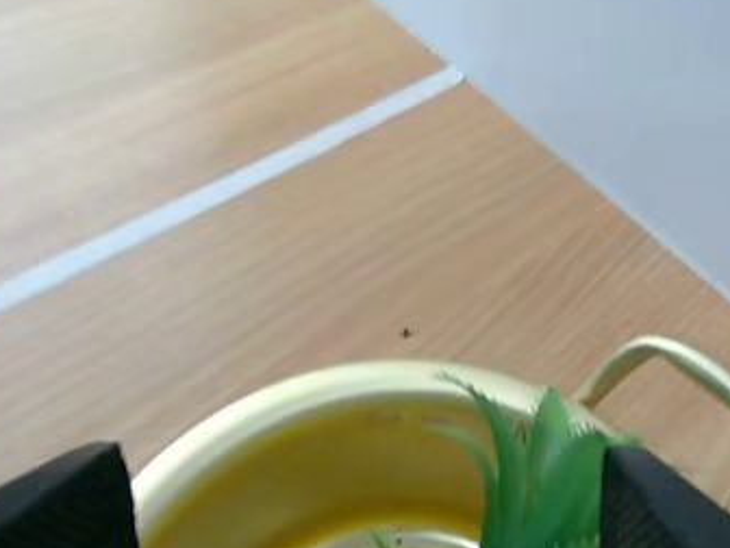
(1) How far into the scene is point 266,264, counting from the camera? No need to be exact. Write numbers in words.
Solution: Thirty-five centimetres.
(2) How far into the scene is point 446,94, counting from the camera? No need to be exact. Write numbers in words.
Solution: Forty-one centimetres.
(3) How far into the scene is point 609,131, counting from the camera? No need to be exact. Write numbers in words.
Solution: Thirty-five centimetres.
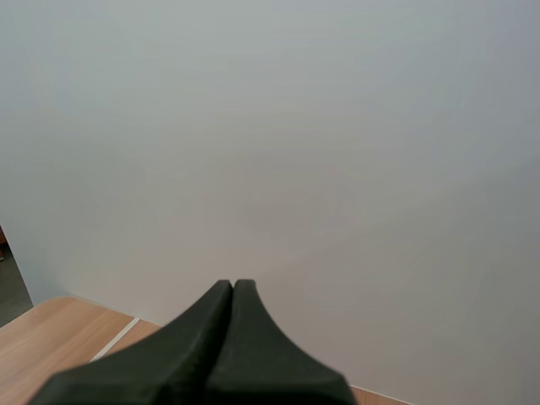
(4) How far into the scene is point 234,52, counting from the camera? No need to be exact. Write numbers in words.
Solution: Thirty-eight centimetres.
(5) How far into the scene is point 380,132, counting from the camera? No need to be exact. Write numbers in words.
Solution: Thirty-six centimetres.
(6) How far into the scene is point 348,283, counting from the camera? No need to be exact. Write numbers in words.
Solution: Forty-five centimetres.
